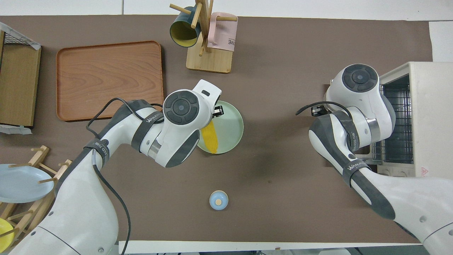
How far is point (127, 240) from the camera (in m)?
0.808
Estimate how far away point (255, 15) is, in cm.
88.6
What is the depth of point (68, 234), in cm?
33.6
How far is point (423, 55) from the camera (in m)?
0.880
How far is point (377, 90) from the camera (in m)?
0.502
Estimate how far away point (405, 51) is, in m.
0.879
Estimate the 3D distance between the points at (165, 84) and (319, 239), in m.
0.751
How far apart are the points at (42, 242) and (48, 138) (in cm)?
65.8
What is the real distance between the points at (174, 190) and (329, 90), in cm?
58.3
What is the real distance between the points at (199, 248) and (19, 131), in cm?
73.9
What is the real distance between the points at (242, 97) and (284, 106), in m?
0.151
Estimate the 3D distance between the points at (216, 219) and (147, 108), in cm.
48.4
